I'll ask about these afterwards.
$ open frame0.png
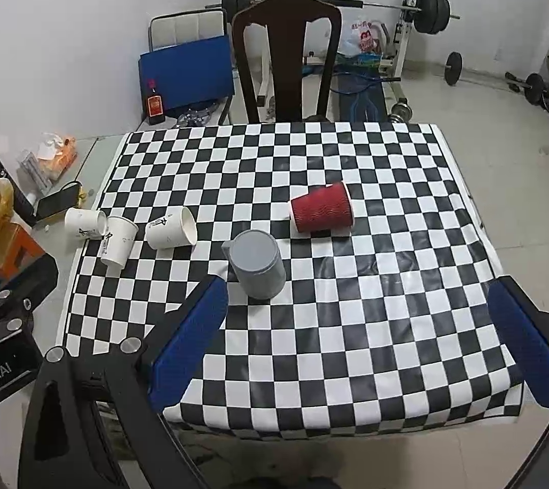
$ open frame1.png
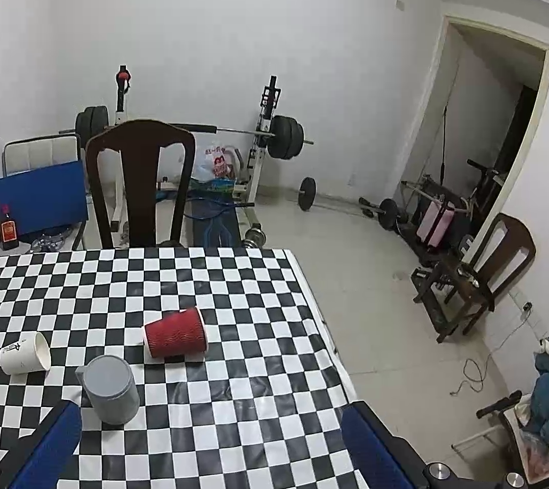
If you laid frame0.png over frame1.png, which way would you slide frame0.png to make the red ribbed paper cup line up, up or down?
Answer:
down
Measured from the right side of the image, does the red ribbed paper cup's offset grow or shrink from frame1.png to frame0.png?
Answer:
shrink
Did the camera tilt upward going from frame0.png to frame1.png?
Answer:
yes
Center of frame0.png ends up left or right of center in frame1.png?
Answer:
left
